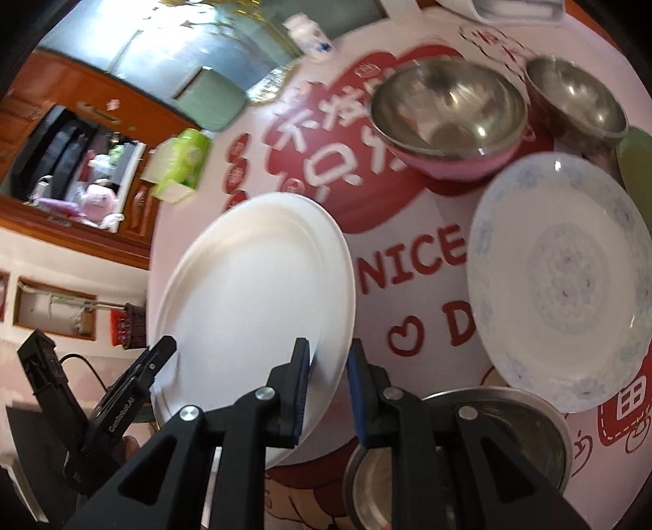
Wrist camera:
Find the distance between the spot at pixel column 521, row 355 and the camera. It's 12.6 centimetres away.
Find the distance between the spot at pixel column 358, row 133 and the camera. It's 23.7 centimetres away.
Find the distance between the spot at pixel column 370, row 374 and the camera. It's 8.9 centimetres away.
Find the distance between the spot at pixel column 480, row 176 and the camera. It's 13.9 centimetres away.
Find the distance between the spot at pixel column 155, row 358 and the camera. It's 17.8 centimetres away.
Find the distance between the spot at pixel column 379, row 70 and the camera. It's 24.3 centimetres away.
